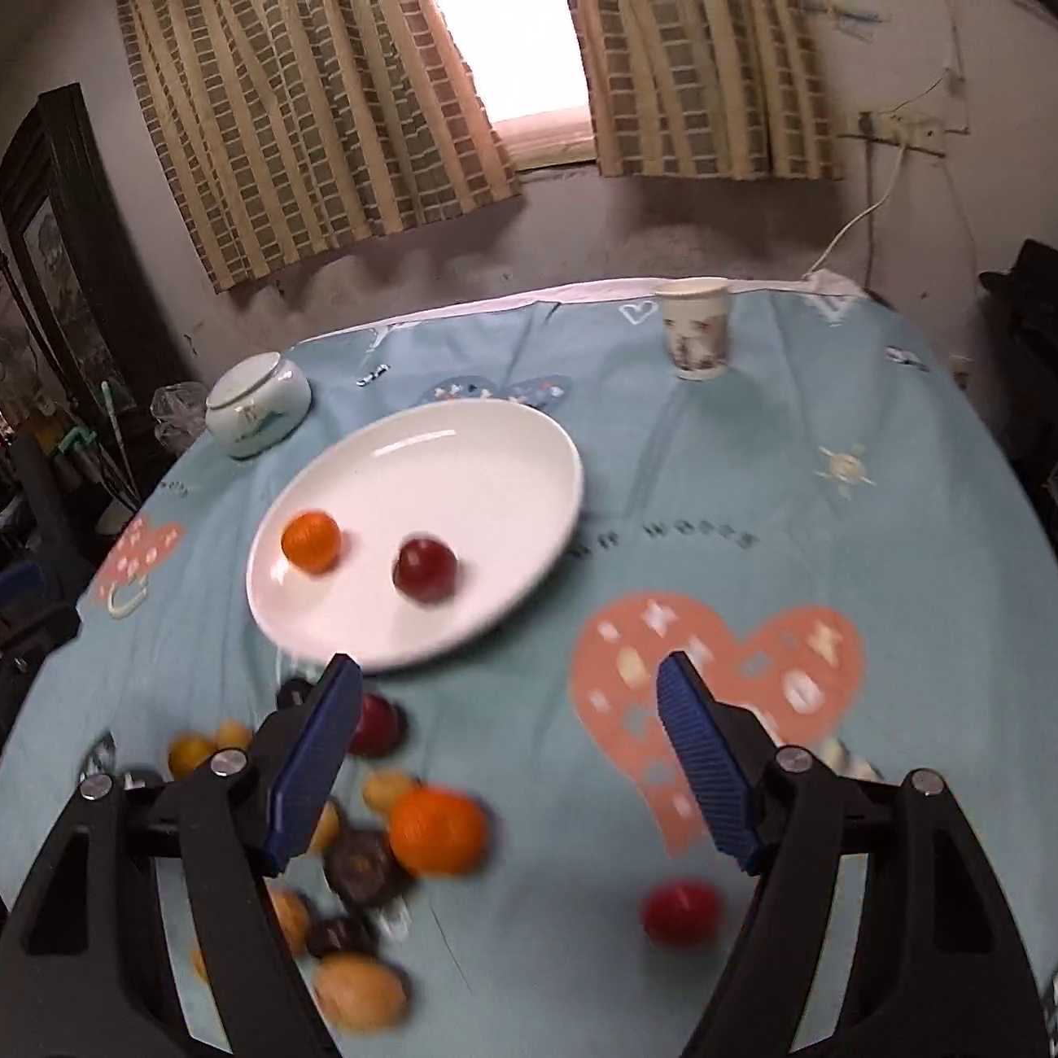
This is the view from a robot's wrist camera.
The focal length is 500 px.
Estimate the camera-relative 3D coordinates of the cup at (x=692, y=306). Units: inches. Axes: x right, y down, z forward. 5.8, -7.3, 14.3
